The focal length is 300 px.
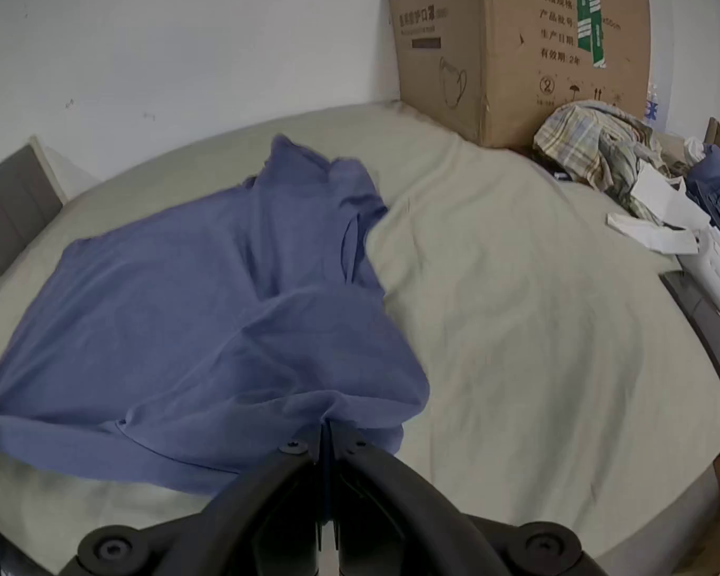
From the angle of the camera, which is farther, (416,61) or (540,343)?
(416,61)

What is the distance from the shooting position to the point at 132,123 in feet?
2.624

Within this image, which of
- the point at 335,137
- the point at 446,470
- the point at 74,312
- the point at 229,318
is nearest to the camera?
the point at 446,470

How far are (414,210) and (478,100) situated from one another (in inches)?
13.60

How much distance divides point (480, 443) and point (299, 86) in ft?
3.618

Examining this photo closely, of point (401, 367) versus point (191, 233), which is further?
point (191, 233)

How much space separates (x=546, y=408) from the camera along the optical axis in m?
0.172

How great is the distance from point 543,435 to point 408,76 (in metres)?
1.008

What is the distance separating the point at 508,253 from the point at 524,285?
0.047m

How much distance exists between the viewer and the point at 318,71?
2.793 feet

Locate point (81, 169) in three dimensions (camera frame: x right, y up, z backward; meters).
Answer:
(-1.166, 0.526, -0.830)

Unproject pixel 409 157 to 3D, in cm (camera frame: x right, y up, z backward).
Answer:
(8.9, 22.6, -48.9)

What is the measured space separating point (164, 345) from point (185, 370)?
0.149ft

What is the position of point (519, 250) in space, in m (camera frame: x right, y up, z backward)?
(0.171, 0.041, -0.291)

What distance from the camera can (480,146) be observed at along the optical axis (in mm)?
528

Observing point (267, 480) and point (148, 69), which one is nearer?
point (267, 480)

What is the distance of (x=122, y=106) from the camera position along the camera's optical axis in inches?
29.12

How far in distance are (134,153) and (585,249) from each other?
1374mm

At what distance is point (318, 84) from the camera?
2.897ft

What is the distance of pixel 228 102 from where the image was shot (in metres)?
0.858

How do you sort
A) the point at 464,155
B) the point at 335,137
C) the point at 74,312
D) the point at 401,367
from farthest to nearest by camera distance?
the point at 335,137 > the point at 464,155 > the point at 74,312 > the point at 401,367

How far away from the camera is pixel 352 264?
11.14 inches

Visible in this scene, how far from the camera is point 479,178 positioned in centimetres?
41.3
